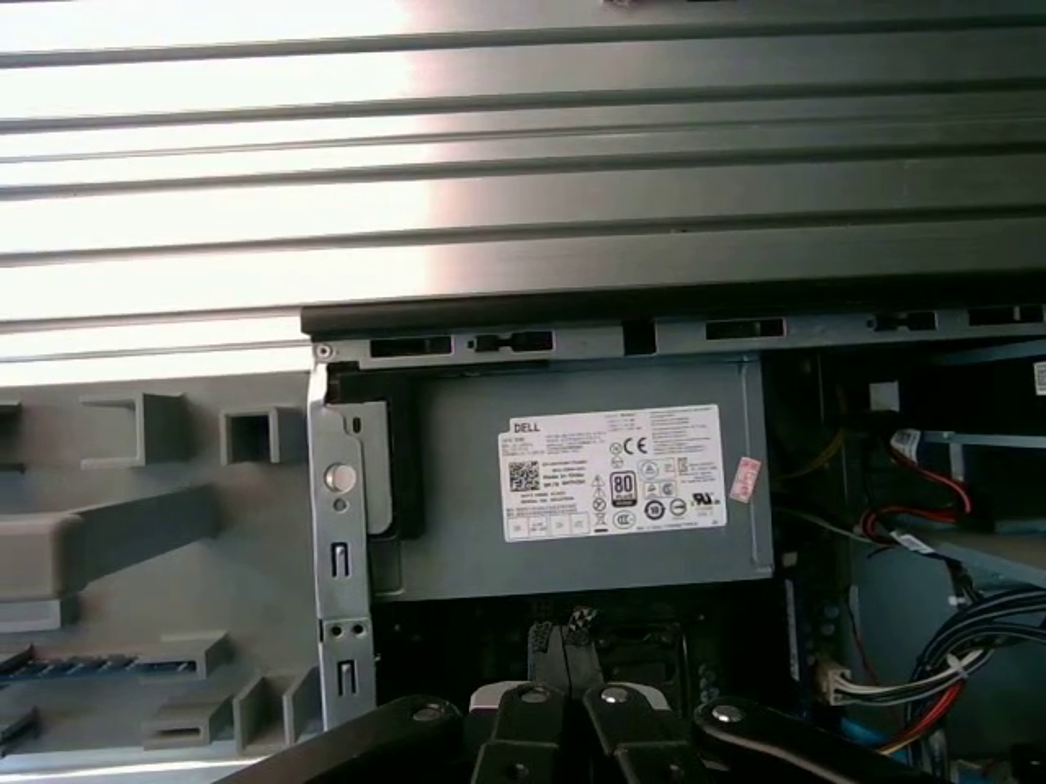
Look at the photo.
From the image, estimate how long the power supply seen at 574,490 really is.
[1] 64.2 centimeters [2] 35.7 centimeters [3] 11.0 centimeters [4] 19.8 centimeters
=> 3
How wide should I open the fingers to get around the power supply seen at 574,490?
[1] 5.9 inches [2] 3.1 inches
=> 2
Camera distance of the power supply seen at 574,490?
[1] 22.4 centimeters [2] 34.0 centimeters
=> 1
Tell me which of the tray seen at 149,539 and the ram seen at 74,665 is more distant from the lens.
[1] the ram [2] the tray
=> 1
